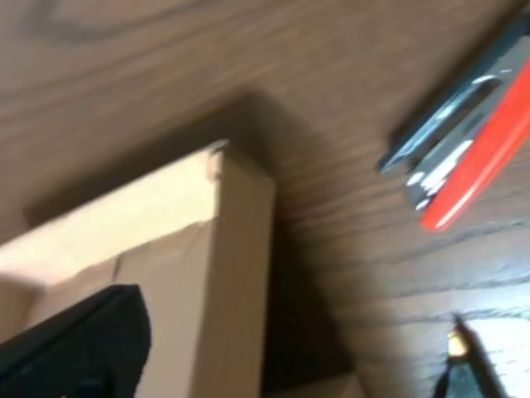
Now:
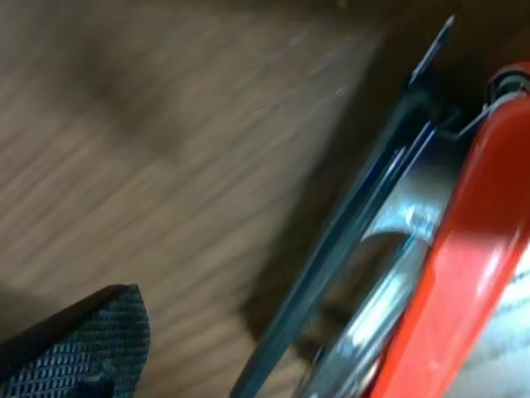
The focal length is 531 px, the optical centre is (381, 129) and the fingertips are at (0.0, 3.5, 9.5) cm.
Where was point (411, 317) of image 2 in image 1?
[485, 127]
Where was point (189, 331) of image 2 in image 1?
[354, 143]
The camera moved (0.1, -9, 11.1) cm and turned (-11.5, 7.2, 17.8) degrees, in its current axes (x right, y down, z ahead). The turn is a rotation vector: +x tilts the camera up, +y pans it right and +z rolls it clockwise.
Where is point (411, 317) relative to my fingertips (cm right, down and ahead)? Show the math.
Same point in image 1: (485, 127)
Lens distortion: small
Without the rotation = (485, 127) rotated by (11.5, -7.2, -17.8) degrees = (397, -1)
Shift in y = -1 − 317 = -318 px
Pixels from centre = -1 − 129 = -130 px
Depth = (focal length × move down − pixels from centre × move ahead) / shift = (531 × (-9) − (-130) × 11.1) / (-318) = (-4779 − (-1443)) / (-318) = -3336 / (-318) = 10.5 cm
Right of the camera = (x − centre x) × depth / focal length = (411 − 381) × 10.5 / 531 = 0.6 cm
Down from the camera = (y − centre y) × depth / focal length = (317 − 129) × 10.5 / 531 = 3.7 cm
Offset = (right, down, depth) − fingertips = (0.6, 3.7, 10.5) − (0.0, 3.5, 9.5) = (0.6, 0.2, 1.0) cm
Is that point where the fingertips would close? maybe
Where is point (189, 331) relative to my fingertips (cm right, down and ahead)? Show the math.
Same point in image 1: (354, 143)
Lens distortion: small
Without the rotation = (354, 143) rotated by (11.5, -7.2, -17.8) degrees = (275, 55)
Shift in y = 55 − 331 = -276 px
Pixels from centre = 55 − 129 = -74 px
Depth = (focal length × move down − pixels from centre × move ahead) / shift = (531 × (-9) − (-74) × 11.1) / (-276) = (-4779 − (-821.4)) / (-276) = -3957.6 / (-276) = 14.3 cm
Right of the camera = (x − centre x) × depth / focal length = (189 − 381) × 14.3 / 531 = -5.2 cm
Down from the camera = (y − centre y) × depth / focal length = (331 − 129) × 14.3 / 531 = 5.4 cm
Offset = (right, down, depth) − fingertips = (-5.2, 5.4, 14.3) − (0.0, 3.5, 9.5) = (-5.2, 1.9, 4.8) cm
Is that point where the fingertips would close? no
